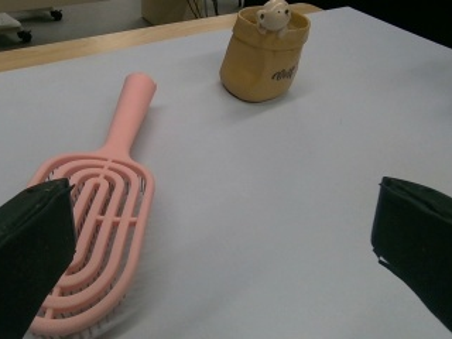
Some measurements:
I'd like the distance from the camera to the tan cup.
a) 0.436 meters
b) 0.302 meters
b)
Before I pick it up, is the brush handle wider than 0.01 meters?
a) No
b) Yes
b)
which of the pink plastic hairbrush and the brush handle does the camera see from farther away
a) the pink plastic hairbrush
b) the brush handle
b)
